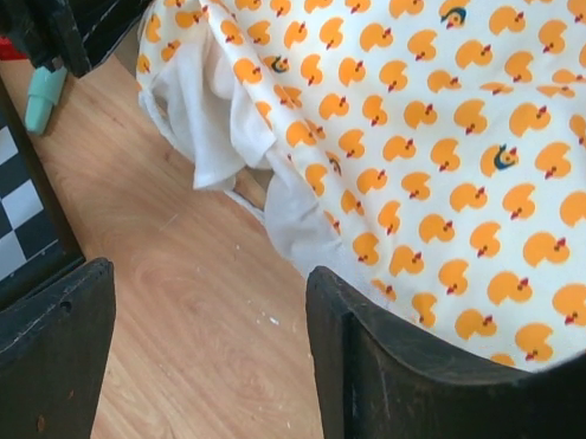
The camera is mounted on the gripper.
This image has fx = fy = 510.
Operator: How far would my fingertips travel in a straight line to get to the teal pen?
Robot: 43.7 centimetres.
